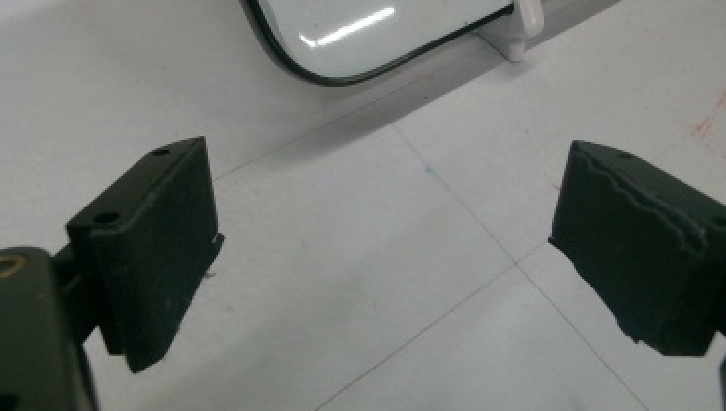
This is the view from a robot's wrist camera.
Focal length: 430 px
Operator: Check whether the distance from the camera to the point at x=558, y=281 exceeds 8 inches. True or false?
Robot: false
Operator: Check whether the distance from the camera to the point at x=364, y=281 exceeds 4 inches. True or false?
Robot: true
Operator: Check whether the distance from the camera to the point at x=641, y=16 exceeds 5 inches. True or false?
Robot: true
